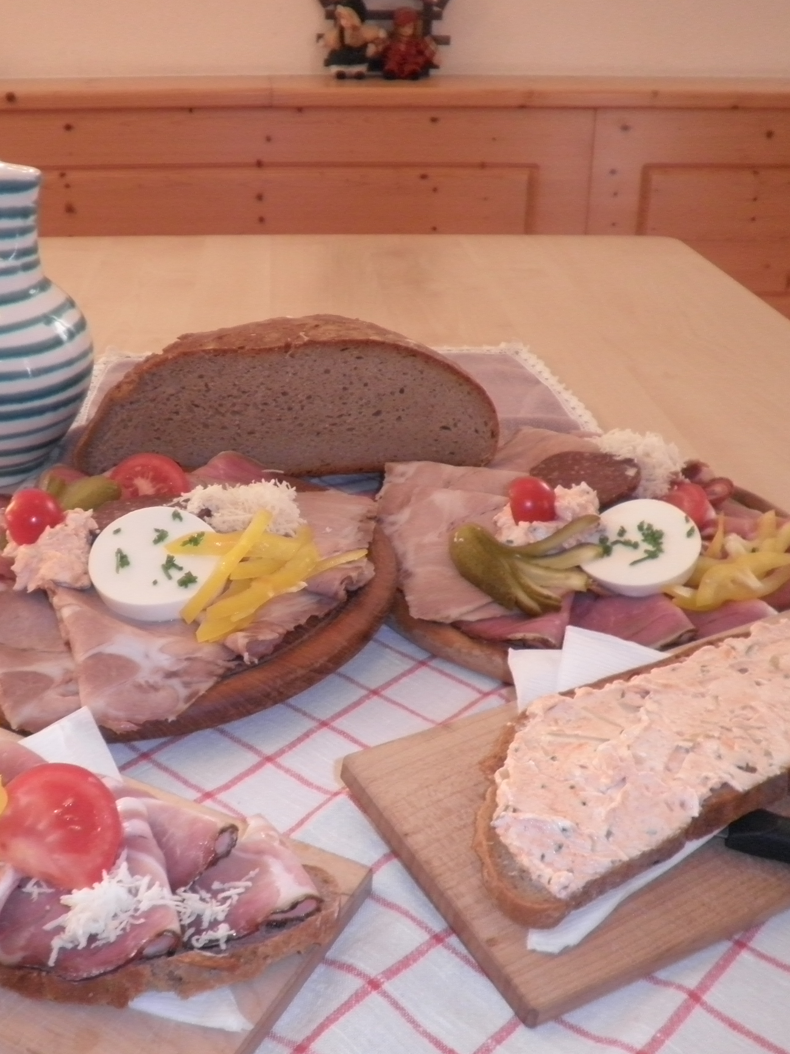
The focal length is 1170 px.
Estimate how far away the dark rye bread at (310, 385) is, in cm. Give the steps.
Opposite edges: (85, 428), (498, 425)
True span ≈ 30.9 cm
Span in the image = √((498 - 85)² + (428 - 425)²) = 413 px
Distance from the camera = focal length × true span / span in the image = 1170 × 30.9 / 413 = 87.5 cm
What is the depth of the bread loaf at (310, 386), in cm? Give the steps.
Opposite edges: (84, 429), (499, 427)
True span ≈ 31.0 cm
Span in the image = √((499 - 84)² + (429 - 427)²) = 415 px
Distance from the camera = focal length × true span / span in the image = 1170 × 31.0 / 415 = 87.4 cm
